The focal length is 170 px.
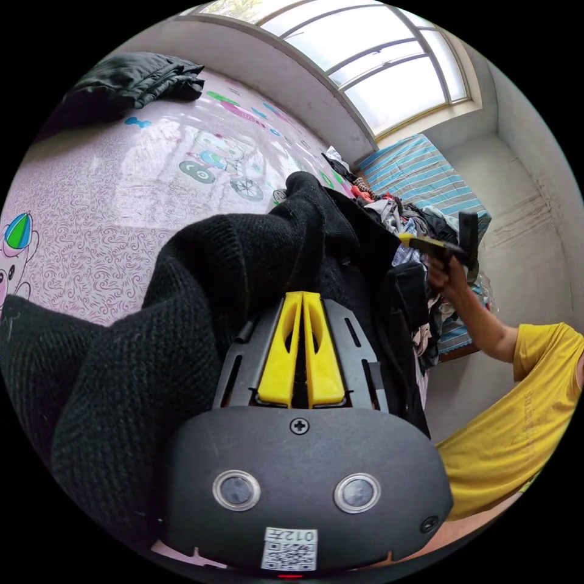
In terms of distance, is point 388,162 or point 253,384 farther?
point 388,162

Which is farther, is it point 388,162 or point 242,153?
point 388,162

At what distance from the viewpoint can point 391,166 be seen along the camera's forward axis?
1.35 metres

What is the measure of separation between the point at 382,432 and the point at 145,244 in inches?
7.58

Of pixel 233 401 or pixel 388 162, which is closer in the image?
pixel 233 401

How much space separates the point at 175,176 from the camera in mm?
142

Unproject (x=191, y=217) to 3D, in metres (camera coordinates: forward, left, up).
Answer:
(0.148, 0.106, 0.082)

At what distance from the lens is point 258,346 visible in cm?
8.0

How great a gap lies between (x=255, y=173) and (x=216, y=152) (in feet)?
0.26

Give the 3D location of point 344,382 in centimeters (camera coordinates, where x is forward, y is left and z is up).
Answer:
(6.5, -2.2, -3.6)

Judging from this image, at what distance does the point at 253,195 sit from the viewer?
230mm

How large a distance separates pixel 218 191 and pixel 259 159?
18.2 cm

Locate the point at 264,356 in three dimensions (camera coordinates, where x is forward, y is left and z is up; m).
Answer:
(0.076, 0.013, -0.028)

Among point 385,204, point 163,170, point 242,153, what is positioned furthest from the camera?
point 385,204

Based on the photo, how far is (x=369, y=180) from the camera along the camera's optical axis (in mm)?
1549

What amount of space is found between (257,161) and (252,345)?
36.0 cm

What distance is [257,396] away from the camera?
62 mm

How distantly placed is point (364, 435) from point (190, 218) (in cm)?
20.8

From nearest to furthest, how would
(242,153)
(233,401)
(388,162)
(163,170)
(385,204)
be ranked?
(233,401), (163,170), (242,153), (385,204), (388,162)

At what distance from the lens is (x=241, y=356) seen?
7.7 cm

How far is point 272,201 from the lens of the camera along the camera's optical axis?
25.7 centimetres

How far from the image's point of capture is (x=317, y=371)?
7.0 centimetres

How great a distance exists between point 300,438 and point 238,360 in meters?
0.05
